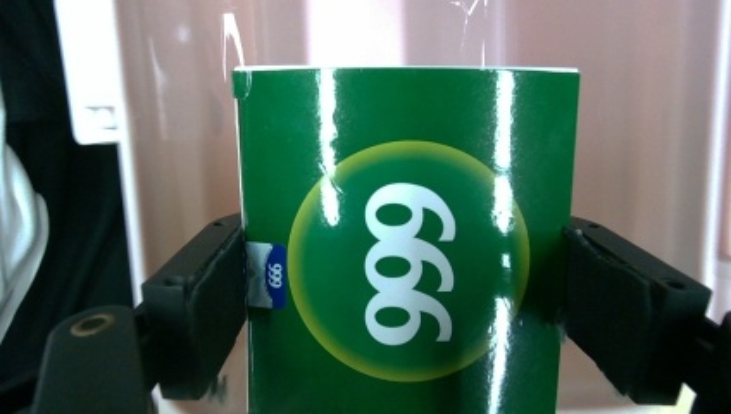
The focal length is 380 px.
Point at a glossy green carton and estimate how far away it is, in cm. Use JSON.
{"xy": [407, 161], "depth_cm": 7.4}
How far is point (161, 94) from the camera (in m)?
0.207
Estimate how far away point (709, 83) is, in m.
0.222
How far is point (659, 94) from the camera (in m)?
0.222
